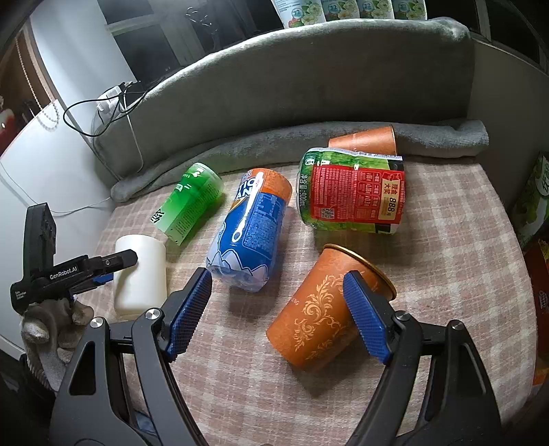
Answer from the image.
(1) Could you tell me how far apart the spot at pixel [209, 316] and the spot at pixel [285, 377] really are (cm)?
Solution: 11 cm
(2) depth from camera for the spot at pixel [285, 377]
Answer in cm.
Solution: 15 cm
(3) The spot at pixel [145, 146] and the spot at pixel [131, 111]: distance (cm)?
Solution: 9 cm
